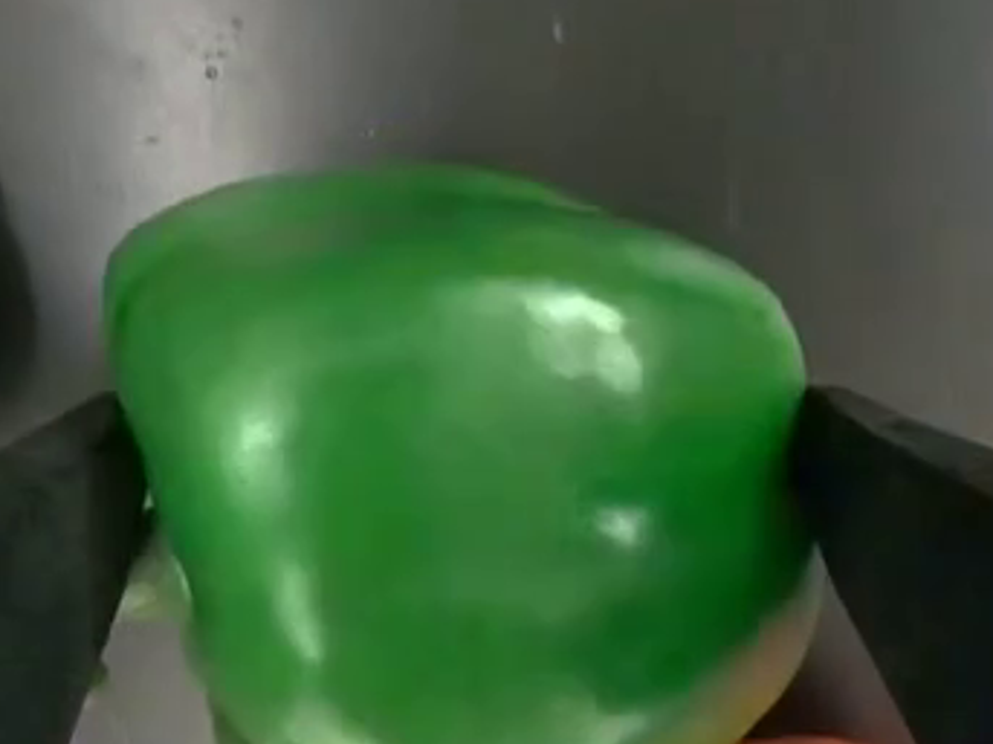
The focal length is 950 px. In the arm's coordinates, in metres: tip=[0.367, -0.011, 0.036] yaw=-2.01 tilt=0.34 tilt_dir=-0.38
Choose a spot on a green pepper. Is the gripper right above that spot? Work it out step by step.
Green pepper: at (458, 383)
Spot straight below the gripper: (498, 443)
Gap right in the image ≈ -0.005 m
Gap up in the image ≈ 0.011 m
Image right, in the arm's axes = (cos(yaw), sin(yaw)) = (cos(-2.01), sin(-2.01)) = (-0.425, -0.905)
Image up, in the arm's axes = (-sin(yaw), cos(yaw)) = (0.905, -0.425)
Move = gap right · image right + gap up · image up = -0.005 · (-0.425, -0.905) + 0.011 · (0.905, -0.425) = (0.012, 0.000) m
New position = tip + move = (0.367, -0.011) + (0.012, 0.000) = (0.379, -0.011) m
Length of the move = √(0.012² + 0.000²) = 0.012 m
Lined up (within 0.02 m)? 0.012 < 0.02, so yes
